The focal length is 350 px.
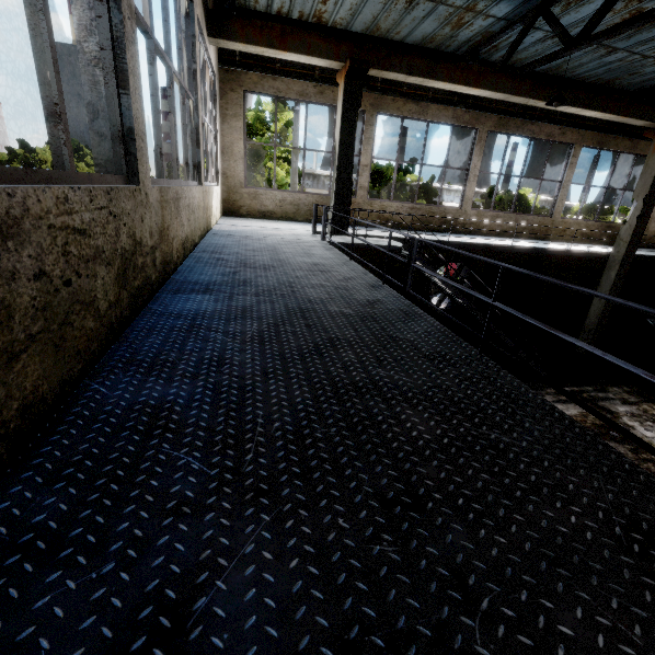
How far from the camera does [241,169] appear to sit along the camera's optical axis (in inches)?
436

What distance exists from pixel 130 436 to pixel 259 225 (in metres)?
9.15

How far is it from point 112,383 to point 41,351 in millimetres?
412

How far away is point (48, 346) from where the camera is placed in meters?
1.50

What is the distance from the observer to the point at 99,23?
2346 mm

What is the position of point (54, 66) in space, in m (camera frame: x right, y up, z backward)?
(-1.28, 1.22, -1.69)

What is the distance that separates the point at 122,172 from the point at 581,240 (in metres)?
17.2

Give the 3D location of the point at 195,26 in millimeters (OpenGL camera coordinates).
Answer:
(-2091, 4777, -5702)

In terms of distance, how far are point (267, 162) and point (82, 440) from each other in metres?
27.4

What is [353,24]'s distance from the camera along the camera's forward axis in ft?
32.7

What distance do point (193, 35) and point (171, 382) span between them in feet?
21.0

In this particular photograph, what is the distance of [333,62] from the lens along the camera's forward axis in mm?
8034

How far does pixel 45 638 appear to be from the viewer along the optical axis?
80 cm

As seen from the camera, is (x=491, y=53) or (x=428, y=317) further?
(x=491, y=53)

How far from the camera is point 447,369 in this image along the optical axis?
7.45 feet

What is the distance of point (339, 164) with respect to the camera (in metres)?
8.71

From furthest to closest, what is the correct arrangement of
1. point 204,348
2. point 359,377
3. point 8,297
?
point 204,348 > point 359,377 > point 8,297

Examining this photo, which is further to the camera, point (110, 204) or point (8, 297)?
point (110, 204)

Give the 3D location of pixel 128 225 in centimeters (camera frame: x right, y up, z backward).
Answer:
(-139, 72, -250)

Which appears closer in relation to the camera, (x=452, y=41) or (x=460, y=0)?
(x=460, y=0)

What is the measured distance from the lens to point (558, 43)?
9819 millimetres

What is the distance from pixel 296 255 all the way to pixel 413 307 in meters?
2.80

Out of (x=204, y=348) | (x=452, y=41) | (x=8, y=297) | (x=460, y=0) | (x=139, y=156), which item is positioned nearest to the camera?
(x=8, y=297)
